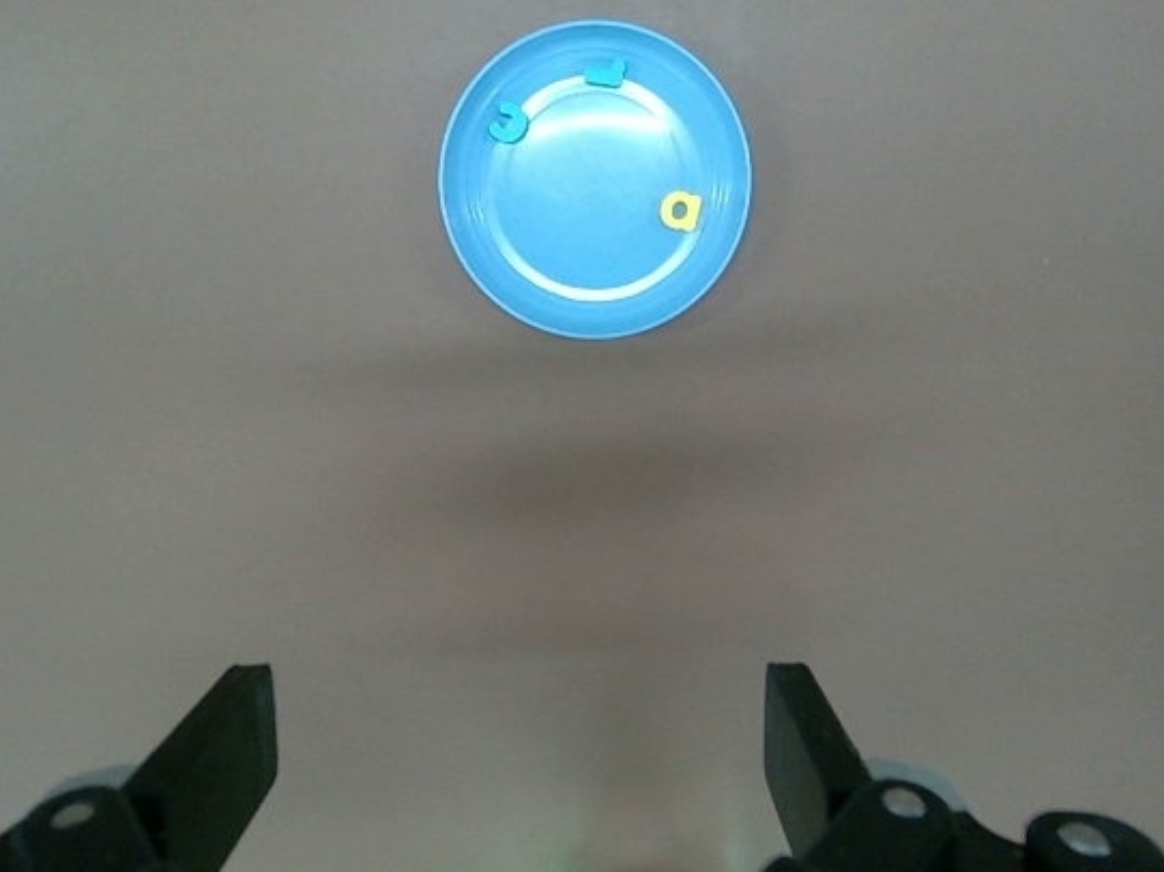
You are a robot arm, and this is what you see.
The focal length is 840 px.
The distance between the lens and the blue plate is 54.3 cm.
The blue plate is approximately 19.8 cm in width.
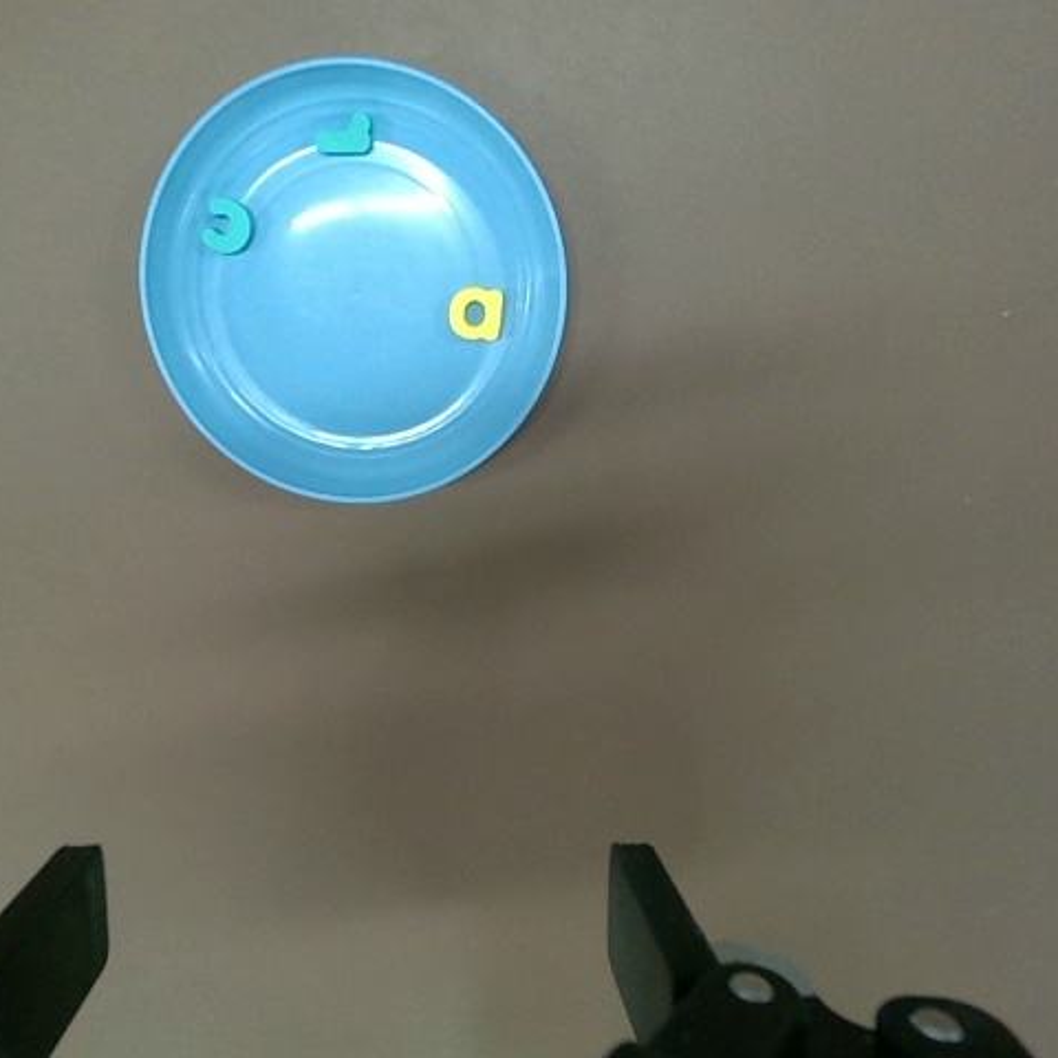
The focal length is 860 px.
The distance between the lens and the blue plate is 40.7 cm.
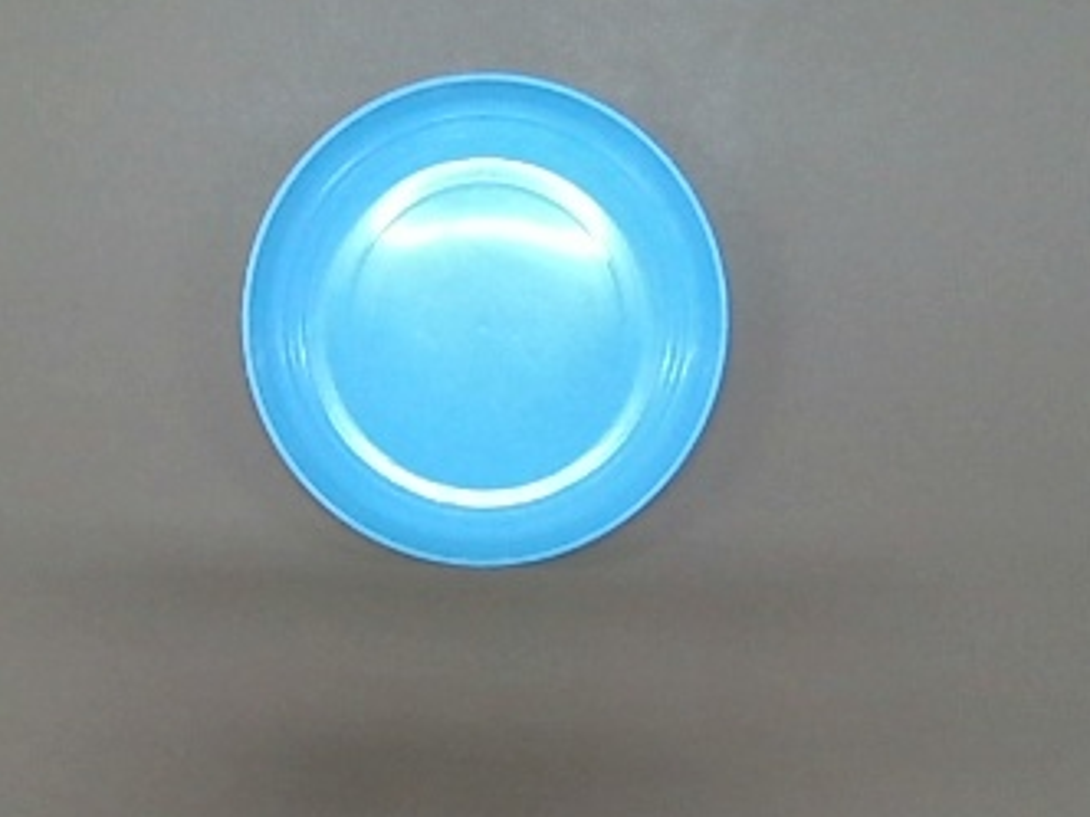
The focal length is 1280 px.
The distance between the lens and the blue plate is 53.7 cm.
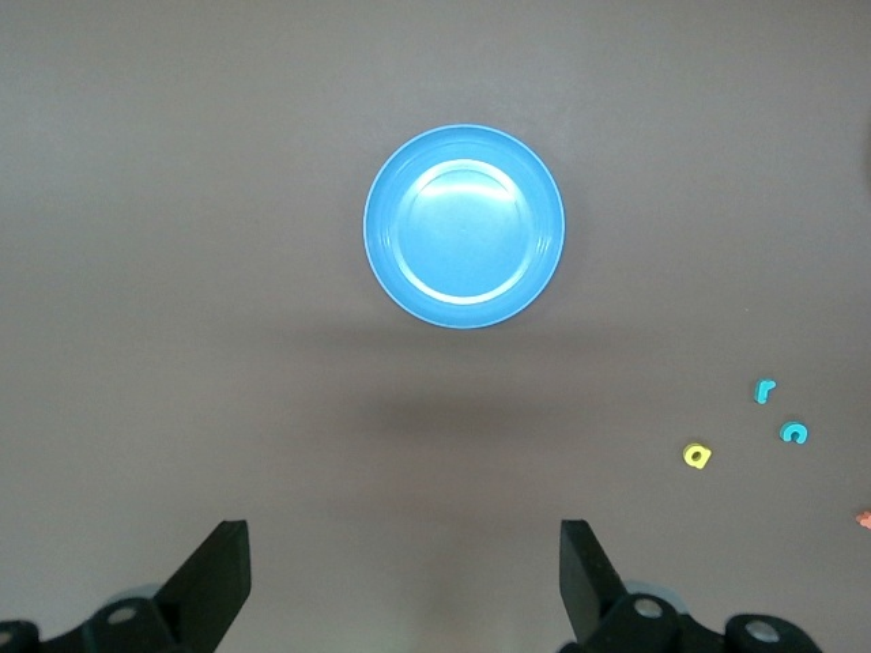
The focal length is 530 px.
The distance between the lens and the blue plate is 53.7 cm.
